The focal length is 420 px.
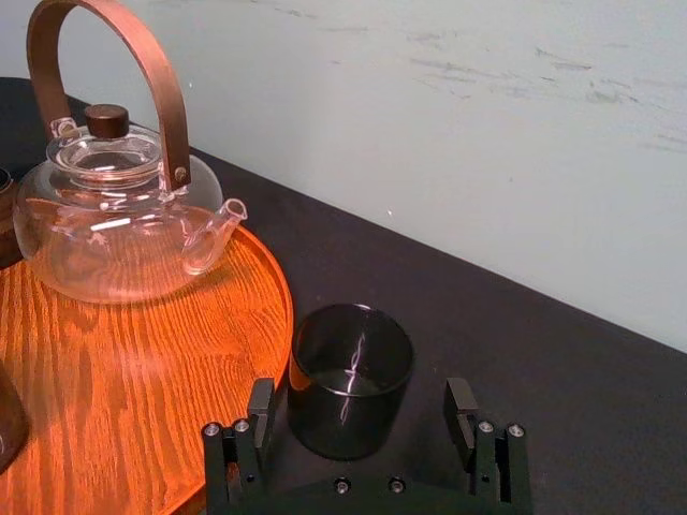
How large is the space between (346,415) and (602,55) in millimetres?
297

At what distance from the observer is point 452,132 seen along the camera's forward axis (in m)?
0.37

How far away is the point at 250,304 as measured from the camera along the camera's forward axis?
320 millimetres

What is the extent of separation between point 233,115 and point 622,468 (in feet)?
1.62

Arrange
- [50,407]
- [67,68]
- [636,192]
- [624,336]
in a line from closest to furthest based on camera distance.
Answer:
[50,407]
[636,192]
[624,336]
[67,68]

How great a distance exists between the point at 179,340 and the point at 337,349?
108 mm

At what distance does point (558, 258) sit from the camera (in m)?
0.37

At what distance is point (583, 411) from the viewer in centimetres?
27.6

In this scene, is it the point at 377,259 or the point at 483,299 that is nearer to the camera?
the point at 483,299

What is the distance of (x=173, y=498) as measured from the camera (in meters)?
0.20

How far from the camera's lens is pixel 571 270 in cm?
36.6

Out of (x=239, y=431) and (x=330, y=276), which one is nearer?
(x=239, y=431)

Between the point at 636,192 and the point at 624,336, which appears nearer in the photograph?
the point at 636,192

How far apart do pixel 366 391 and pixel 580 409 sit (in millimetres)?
143

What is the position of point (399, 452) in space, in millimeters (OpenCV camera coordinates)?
(31, 107, 239)

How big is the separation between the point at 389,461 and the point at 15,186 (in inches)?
13.06

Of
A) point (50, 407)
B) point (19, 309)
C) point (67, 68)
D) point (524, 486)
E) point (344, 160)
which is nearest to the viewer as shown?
point (524, 486)

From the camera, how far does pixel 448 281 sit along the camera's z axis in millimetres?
377

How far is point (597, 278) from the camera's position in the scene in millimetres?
358

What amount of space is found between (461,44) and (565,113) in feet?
0.32

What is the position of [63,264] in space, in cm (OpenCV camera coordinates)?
(-18.5, 0.0, 27.6)

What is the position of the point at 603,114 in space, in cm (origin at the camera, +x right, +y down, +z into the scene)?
(18.9, -11.0, 30.7)

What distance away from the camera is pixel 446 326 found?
0.33 metres
